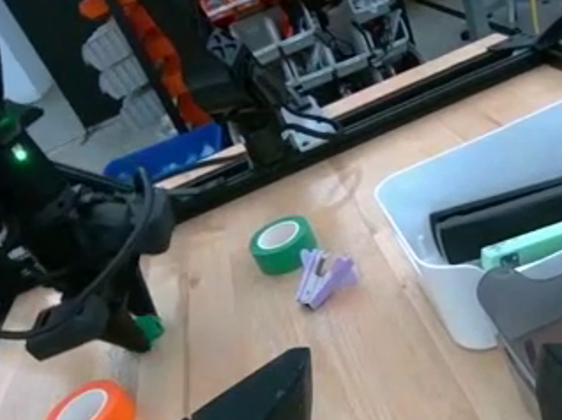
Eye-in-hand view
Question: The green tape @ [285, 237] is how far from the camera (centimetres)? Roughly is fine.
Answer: Approx. 54 centimetres.

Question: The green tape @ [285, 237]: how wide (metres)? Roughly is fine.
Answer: Approx. 0.06 metres.

